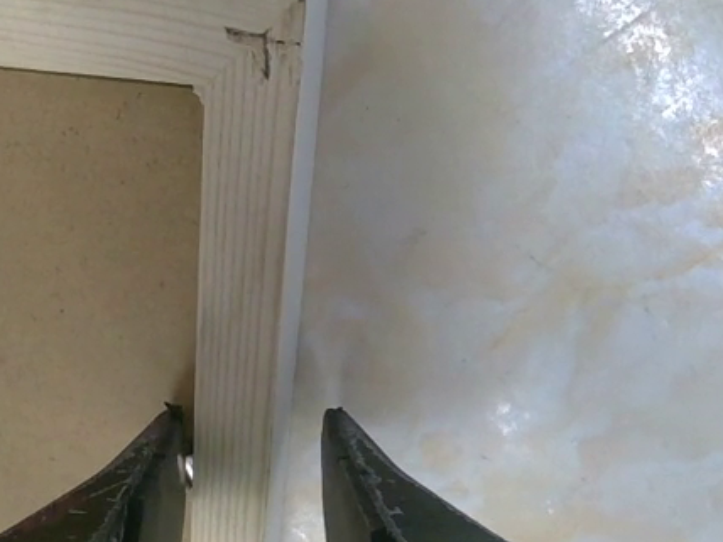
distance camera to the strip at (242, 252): 5.6 inches
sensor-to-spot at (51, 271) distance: 5.8 inches
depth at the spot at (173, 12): 5.0 inches
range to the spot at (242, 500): 6.4 inches
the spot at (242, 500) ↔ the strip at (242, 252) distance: 2.4 inches
